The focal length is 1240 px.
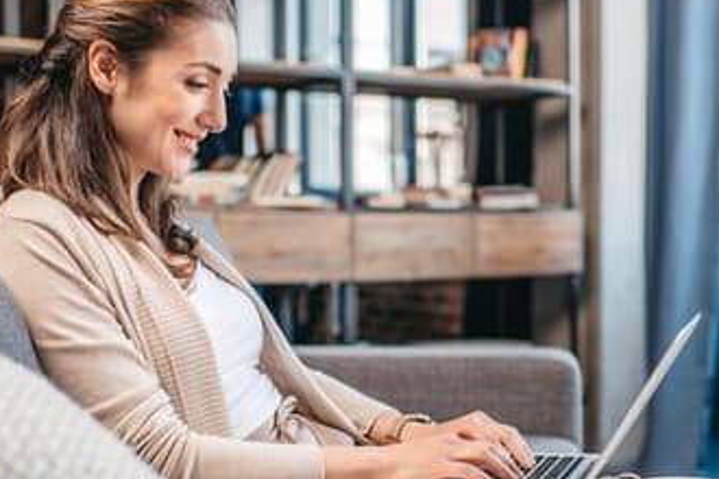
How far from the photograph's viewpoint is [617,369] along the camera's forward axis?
375 cm

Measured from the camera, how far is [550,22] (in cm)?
385

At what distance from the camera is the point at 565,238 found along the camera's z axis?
143 inches

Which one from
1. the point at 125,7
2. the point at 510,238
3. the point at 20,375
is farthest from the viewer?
the point at 510,238

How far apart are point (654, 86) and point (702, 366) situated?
2.76 feet

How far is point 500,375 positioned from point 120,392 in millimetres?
914

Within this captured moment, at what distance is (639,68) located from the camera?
3.81 m

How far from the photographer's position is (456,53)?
17.4 ft

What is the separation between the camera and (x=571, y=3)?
369 centimetres

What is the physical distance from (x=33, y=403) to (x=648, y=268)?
3.06 metres

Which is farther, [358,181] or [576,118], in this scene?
[358,181]

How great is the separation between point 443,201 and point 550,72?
62 centimetres

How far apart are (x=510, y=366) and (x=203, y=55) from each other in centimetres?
83

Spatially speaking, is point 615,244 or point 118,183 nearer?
point 118,183

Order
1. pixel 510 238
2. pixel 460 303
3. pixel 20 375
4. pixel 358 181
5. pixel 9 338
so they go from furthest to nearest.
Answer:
pixel 358 181 > pixel 460 303 > pixel 510 238 > pixel 9 338 > pixel 20 375

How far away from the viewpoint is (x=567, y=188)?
3714 mm

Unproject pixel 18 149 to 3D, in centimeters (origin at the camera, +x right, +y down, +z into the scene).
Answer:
(-41, -11, 154)

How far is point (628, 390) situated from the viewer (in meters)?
3.76

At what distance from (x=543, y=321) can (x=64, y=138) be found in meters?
2.53

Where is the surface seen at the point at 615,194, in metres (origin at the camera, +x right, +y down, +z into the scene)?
(0.78, -0.14, 3.76)

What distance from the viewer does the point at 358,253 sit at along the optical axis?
3.35m

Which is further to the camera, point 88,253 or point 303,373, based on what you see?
point 303,373

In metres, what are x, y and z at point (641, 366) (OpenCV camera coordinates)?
(0.87, 0.39, 3.76)
